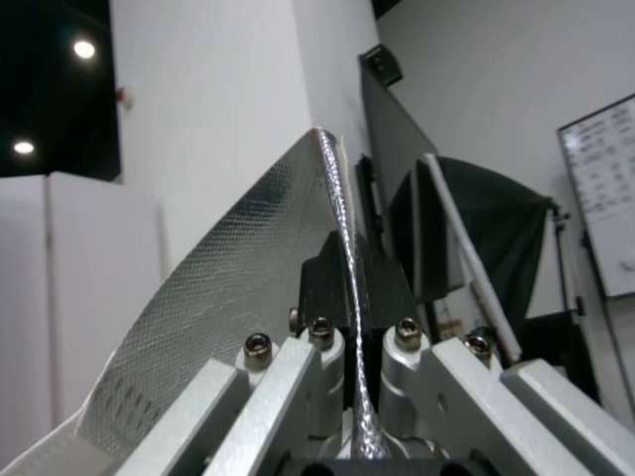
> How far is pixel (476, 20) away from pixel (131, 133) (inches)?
105.8 in.
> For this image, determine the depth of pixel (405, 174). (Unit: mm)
1101 mm.
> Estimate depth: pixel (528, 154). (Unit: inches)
95.8 in.
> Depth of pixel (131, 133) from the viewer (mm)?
1783 mm.
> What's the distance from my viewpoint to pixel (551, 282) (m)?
2.283 m.
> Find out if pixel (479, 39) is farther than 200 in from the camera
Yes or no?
No.
